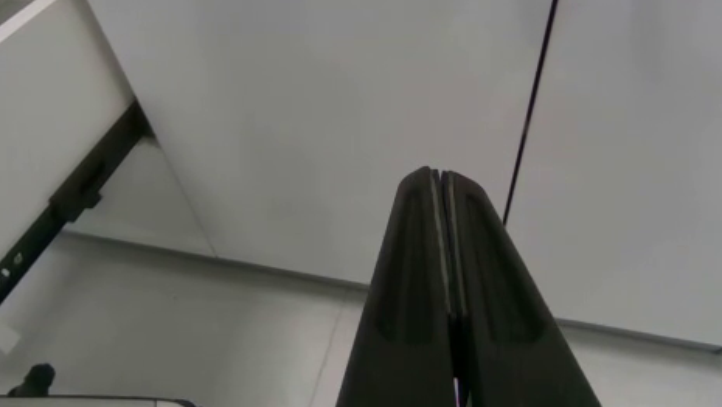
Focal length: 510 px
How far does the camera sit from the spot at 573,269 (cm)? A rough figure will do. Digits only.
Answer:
60
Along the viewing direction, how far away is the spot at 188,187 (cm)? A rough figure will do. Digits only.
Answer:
64
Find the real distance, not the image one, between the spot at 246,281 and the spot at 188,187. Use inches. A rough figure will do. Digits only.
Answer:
10
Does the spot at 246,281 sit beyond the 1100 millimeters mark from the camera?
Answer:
no
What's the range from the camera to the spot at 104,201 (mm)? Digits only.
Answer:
716
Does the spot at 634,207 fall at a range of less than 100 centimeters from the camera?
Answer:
yes
